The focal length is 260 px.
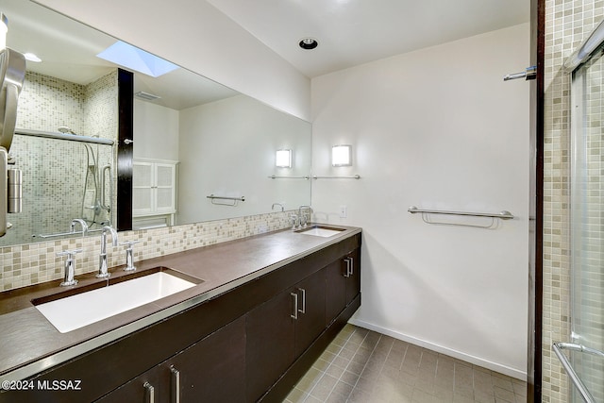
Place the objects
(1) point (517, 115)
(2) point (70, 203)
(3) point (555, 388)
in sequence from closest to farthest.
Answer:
(3) point (555, 388) < (2) point (70, 203) < (1) point (517, 115)

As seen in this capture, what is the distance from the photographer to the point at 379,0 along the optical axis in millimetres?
1646

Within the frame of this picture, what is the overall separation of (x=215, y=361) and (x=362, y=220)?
1.83 meters

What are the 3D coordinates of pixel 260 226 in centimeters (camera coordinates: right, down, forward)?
(-37, 23, 227)

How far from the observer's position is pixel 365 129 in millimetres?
2494

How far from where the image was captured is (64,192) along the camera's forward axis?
1153 mm

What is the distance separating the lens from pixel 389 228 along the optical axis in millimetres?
2395

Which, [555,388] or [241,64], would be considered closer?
[555,388]

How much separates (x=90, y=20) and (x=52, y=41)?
0.20 meters

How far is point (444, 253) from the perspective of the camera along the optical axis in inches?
84.4

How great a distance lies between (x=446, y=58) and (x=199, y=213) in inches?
90.5

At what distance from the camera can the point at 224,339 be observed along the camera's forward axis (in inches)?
42.8

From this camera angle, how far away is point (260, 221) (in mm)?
2293

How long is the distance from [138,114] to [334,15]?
4.75 ft

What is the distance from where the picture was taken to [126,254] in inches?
50.5

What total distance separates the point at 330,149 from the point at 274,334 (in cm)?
189

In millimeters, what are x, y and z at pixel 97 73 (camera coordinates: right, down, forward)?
(-982, -617, 1235)

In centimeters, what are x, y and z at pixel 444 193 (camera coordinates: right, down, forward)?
(118, -7, 214)

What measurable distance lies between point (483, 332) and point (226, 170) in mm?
2363

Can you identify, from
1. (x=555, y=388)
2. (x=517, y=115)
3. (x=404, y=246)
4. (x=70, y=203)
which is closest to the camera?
(x=555, y=388)

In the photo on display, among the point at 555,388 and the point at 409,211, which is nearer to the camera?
the point at 555,388

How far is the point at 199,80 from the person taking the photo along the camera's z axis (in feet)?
5.55

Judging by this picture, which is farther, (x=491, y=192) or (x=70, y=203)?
(x=491, y=192)
